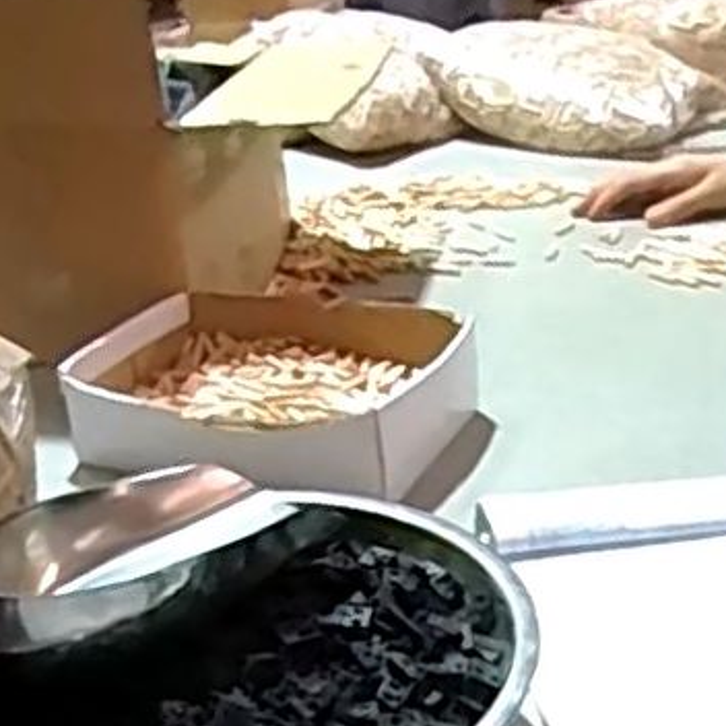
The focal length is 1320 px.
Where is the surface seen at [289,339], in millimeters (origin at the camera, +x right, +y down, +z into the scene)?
(-53, -17, 945)

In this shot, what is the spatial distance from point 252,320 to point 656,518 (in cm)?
36.5

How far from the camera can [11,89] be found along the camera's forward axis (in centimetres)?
93.1

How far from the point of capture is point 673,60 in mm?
1479

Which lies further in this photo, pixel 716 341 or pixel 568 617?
pixel 716 341

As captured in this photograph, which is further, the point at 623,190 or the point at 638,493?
the point at 623,190

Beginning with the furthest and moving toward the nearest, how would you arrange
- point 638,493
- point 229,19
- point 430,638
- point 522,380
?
point 229,19 > point 522,380 > point 638,493 > point 430,638

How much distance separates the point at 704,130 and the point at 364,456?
85.0cm

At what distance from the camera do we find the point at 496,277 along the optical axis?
3.715 ft

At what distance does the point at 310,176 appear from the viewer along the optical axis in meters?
1.373

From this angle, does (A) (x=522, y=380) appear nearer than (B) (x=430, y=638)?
No

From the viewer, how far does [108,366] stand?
888 mm

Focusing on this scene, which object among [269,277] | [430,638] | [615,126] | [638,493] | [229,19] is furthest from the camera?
[229,19]

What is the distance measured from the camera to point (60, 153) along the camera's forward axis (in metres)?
0.950

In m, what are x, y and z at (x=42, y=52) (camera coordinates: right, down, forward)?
(-0.226, -0.219, 0.920)

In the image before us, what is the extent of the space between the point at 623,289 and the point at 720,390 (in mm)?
190

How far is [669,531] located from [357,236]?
56.5 cm

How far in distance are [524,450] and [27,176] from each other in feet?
1.368

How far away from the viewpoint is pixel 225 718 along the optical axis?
1.608 ft

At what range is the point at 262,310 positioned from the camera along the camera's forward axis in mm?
974

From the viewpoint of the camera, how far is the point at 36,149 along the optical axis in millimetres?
952

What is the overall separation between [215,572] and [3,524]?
0.114 m

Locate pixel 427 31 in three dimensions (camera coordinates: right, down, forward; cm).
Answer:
(7.3, -37.5, 151.7)
